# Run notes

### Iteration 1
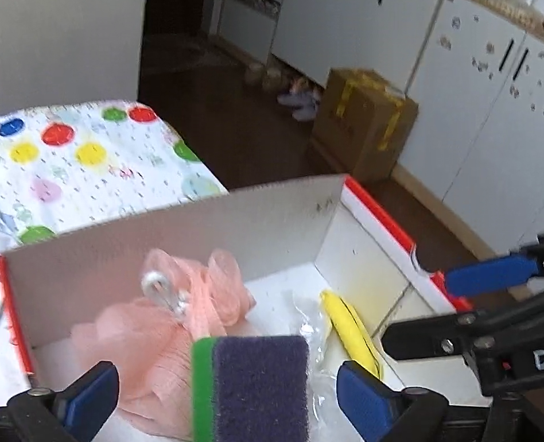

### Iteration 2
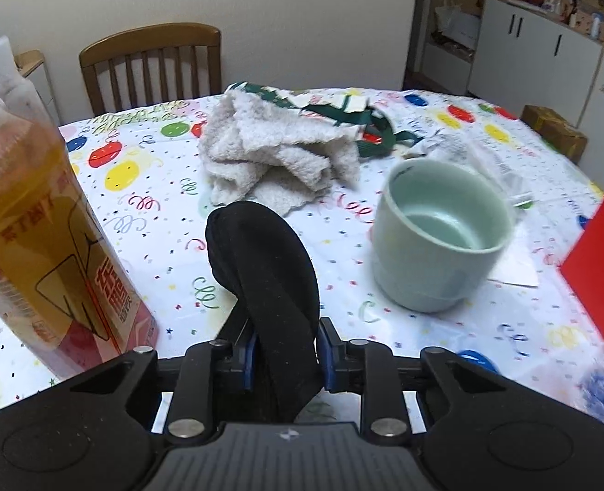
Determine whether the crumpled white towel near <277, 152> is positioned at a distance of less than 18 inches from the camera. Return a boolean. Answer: true
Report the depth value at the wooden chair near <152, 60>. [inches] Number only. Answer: 35.5
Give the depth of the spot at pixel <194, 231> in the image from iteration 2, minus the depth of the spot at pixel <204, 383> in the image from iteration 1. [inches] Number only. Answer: 1.8
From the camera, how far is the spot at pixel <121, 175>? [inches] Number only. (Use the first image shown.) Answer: 18.3
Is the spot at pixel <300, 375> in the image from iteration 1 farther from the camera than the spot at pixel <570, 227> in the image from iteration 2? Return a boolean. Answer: false
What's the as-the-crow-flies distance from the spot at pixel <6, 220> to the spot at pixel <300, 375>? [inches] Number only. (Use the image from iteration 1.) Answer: 12.8
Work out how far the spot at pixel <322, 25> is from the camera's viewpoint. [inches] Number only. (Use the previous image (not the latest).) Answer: 86.8
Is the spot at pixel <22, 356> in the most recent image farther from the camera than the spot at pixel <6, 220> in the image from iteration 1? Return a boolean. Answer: false
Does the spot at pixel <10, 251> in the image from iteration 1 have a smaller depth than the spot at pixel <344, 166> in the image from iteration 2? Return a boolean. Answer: true
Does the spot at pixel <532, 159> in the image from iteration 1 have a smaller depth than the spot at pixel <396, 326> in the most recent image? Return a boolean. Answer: false
